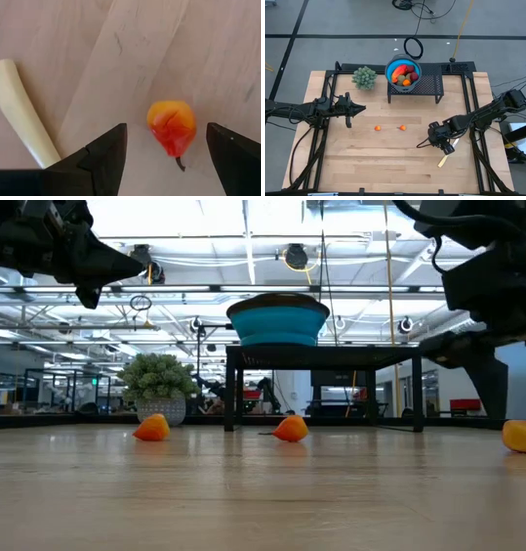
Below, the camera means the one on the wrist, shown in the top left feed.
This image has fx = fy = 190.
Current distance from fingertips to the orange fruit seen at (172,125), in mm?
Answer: about 4 millimetres
